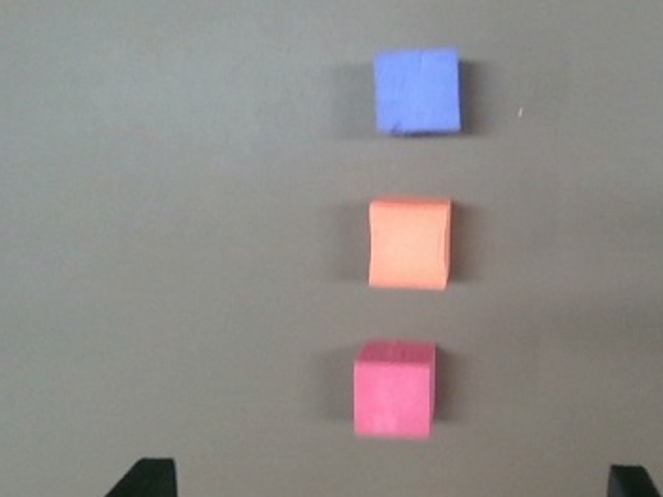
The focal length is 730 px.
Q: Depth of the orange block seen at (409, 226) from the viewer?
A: It's roughly 55.7cm from the lens.
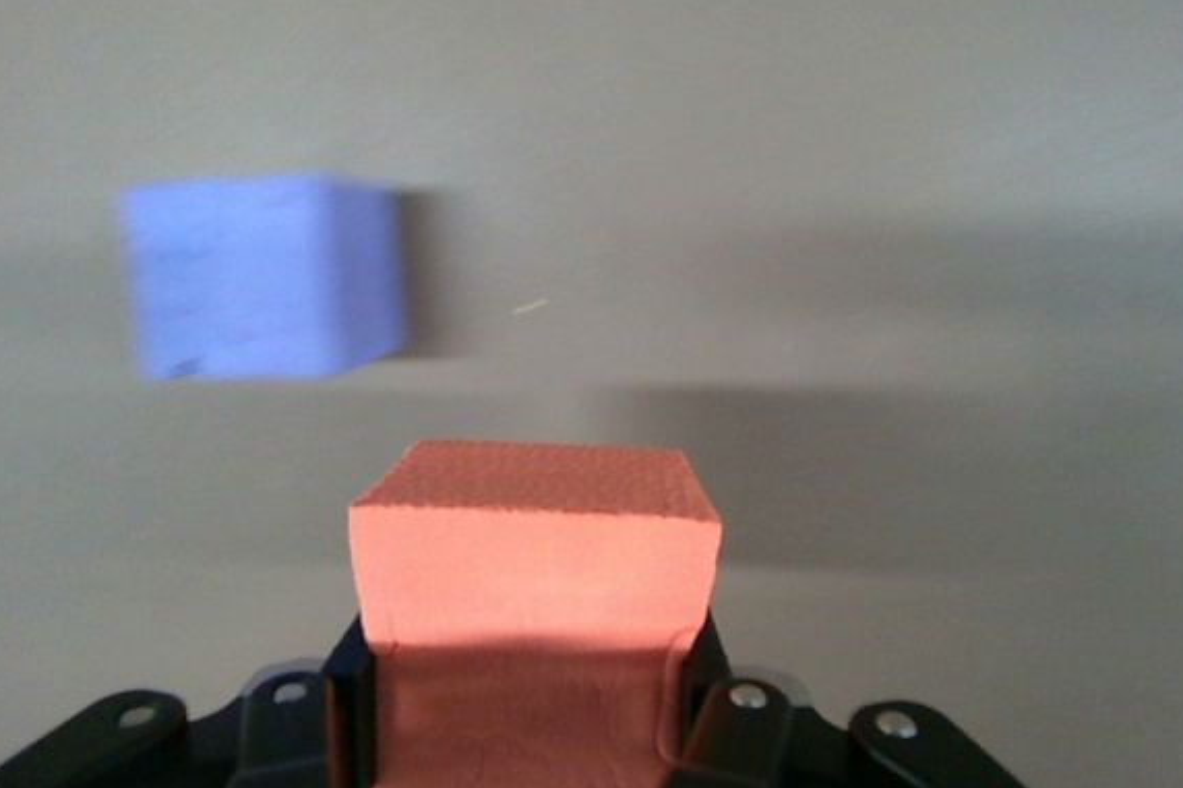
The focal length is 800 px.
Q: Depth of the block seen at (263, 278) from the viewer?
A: It's roughly 22.7cm from the lens.
